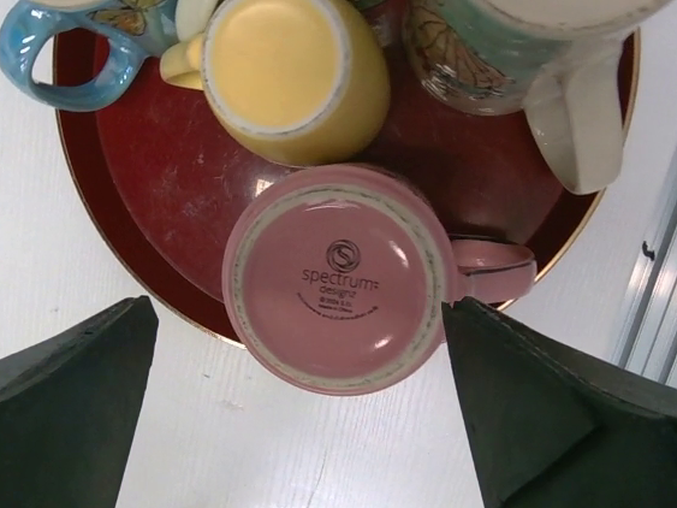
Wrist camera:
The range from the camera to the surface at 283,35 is 18 cm.
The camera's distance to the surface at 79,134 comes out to 29 cm.
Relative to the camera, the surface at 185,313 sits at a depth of 30 cm.
